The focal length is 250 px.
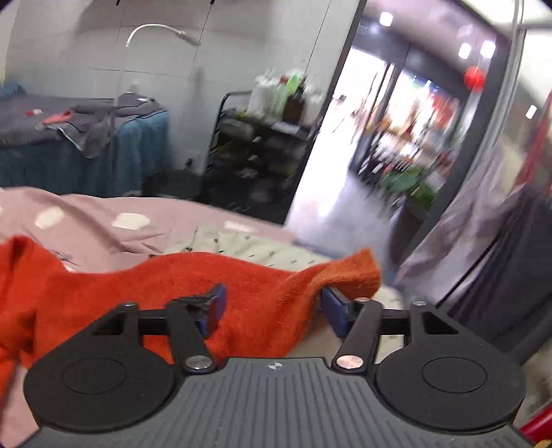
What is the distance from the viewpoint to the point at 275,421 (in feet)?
0.13

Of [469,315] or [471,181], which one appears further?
[471,181]

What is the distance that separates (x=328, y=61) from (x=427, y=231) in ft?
3.81

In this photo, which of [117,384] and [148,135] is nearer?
[117,384]

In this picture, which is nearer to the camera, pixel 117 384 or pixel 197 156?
pixel 117 384

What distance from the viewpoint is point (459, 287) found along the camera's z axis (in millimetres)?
918

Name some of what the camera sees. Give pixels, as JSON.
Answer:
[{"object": "pale patterned cloth", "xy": [262, 248]}, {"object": "orange sweater", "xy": [173, 286]}]

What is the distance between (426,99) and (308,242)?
3.14 meters

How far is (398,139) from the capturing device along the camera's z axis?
3447mm

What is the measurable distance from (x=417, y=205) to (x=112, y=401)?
220.5 cm

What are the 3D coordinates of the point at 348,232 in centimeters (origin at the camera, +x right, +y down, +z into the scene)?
(64.9, 6.0, 228.3)

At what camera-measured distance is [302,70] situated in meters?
1.10

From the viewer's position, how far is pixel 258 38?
1026 mm

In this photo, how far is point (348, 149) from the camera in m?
3.79

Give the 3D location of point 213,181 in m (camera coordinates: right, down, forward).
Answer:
(-0.244, -0.170, 0.972)

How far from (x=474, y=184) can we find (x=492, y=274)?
557 millimetres

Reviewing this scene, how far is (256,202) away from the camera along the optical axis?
0.96m

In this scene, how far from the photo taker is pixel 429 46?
253.0 centimetres
